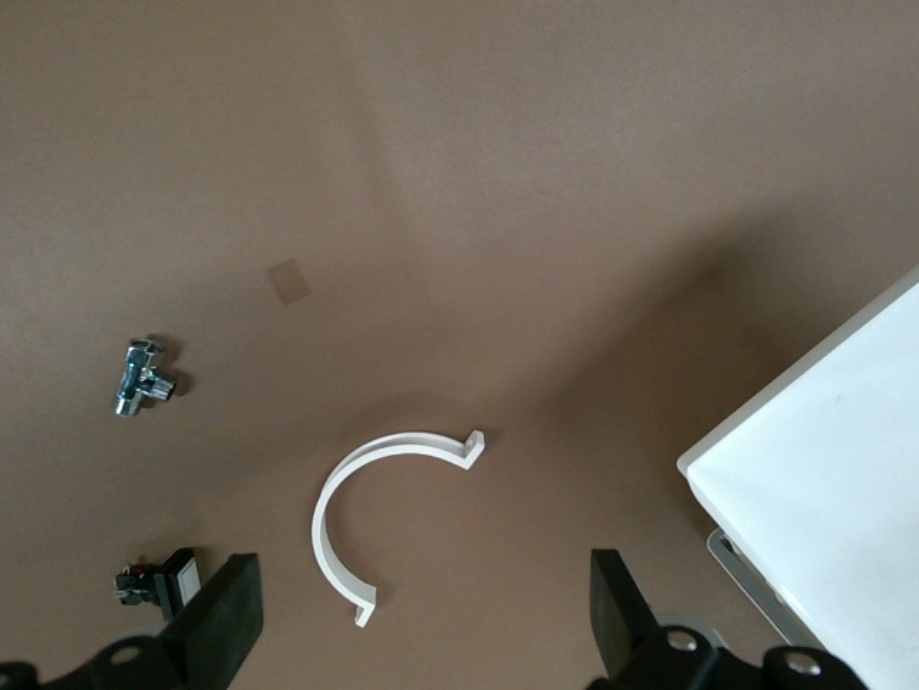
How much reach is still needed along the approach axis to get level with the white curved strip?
284 mm.

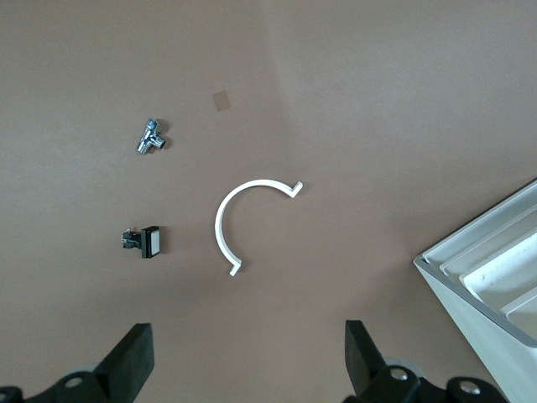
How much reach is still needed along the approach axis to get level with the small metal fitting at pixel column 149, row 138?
380 mm.

